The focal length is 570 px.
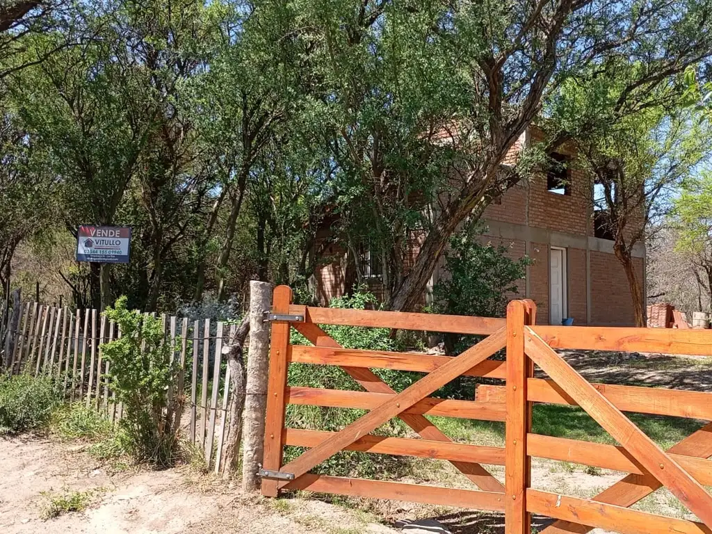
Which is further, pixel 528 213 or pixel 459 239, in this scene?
pixel 528 213

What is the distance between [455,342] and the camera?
33.6 feet

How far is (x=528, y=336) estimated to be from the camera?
11.8 feet

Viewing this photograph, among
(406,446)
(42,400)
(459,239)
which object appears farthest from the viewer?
(459,239)

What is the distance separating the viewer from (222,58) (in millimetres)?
12266

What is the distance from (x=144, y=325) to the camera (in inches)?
220

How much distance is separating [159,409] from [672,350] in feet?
14.5

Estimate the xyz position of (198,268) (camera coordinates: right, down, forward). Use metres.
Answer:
(-4.64, 0.05, 16.86)

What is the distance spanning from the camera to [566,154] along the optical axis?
1734 centimetres

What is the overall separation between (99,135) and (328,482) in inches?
463

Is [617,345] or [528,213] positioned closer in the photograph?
[617,345]

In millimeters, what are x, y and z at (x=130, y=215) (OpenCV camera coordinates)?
(-6582, -1511, 16703)

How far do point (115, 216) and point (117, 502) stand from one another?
1300cm

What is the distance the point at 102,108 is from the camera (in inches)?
539

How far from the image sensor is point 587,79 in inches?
421

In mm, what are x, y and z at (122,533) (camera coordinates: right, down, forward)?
(-1684, 1919, 4121)

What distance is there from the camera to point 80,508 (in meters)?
4.54

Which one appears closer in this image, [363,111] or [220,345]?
[220,345]

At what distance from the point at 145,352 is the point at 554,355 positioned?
395cm

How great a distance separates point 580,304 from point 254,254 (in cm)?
1101

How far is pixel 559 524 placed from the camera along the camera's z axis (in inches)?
140

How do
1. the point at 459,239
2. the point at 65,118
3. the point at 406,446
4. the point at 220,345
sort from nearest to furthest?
the point at 406,446, the point at 220,345, the point at 459,239, the point at 65,118

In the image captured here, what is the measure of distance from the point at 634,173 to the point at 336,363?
42.0ft
